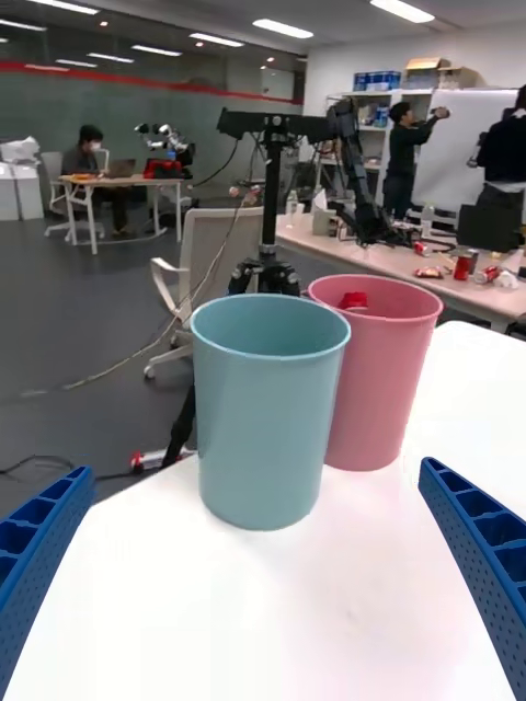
From where this photo was taken, how far away is pixel (128, 228)? Round it.
=> 5.6 meters
How much farther from the camera is the red cap at (354, 299) than the pink bin at (378, 382)? Round it.
=> 0.1 meters
The light blue bin at (269, 416) is how far from the camera? Round it.
=> 0.4 meters
Measure the straight-line distance from the light blue bin at (269, 416) to pixel (105, 227). Round it.
=> 5.8 meters
When you look at this picture and think about how far things are from the camera, which would you say is nearer, pixel (76, 397) or pixel (114, 145)?
=> pixel (76, 397)
